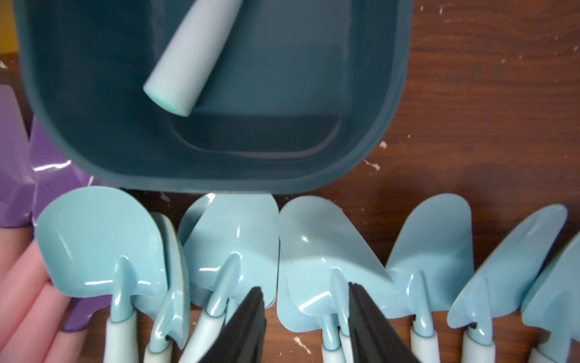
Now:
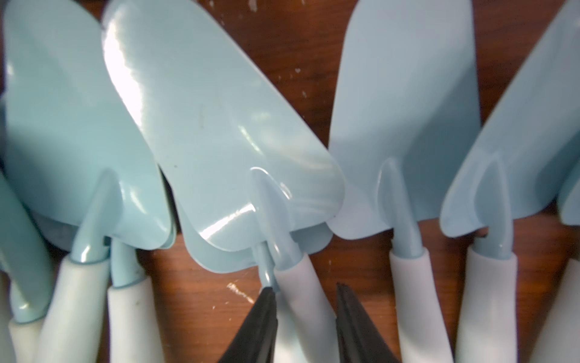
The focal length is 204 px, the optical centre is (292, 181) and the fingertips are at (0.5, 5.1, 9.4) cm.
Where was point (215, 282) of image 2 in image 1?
[286, 334]
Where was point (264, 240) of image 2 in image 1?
[334, 312]
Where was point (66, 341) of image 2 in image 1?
out of view
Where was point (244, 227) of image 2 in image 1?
[323, 304]
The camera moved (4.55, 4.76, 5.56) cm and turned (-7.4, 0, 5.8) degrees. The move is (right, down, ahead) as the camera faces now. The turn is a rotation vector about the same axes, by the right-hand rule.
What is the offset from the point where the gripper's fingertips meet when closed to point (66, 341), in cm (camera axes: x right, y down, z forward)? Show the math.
In image 1: out of view, so can't triangulate
Depth by eye ≈ 9.5 cm
Right of the camera ≈ -10.6 cm
Down from the camera ≈ 7.0 cm
From the fingertips = (right, down, depth) - fingertips = (-10.6, 7.0, 9.5) - (0.5, 5.1, 9.4) = (-11.1, 1.9, 0.1) cm
Is that point where the fingertips would close? no
